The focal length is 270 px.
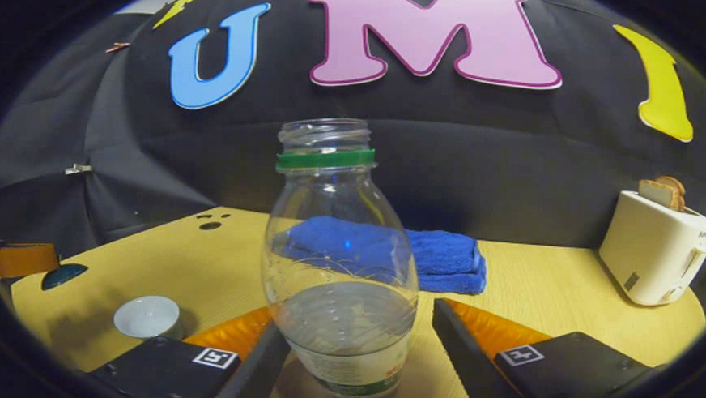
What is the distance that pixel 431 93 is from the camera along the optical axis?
0.329 metres

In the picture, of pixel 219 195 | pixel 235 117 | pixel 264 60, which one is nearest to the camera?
pixel 264 60

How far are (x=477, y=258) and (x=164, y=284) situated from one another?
0.457 metres

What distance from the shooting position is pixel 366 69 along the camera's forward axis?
0.339 m

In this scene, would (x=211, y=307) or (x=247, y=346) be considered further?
(x=211, y=307)

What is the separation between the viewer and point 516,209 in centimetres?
36.2

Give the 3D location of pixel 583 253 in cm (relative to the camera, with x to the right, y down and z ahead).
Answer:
(42.3, 10.6, 31.7)

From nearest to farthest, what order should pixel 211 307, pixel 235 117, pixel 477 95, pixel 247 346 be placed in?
pixel 247 346, pixel 211 307, pixel 477 95, pixel 235 117

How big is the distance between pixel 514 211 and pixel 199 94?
66.5cm

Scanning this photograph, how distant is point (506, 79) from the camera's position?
0.910 feet

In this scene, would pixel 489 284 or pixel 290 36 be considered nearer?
pixel 489 284

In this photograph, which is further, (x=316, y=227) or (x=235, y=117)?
(x=235, y=117)

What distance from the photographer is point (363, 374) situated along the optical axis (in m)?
0.102

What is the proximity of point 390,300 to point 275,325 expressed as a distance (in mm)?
63

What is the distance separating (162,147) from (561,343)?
2.789 ft

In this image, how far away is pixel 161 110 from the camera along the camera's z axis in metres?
0.497

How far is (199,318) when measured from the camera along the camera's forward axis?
0.759 ft

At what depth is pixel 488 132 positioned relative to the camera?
324 mm

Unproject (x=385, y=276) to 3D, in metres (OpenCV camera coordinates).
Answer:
(0.012, 0.034, 0.094)

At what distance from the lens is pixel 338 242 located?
0.089 meters

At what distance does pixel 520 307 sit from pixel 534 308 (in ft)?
0.064

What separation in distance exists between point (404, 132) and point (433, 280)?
9.67 inches

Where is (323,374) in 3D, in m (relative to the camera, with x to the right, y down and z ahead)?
(-0.017, 0.104, 0.105)
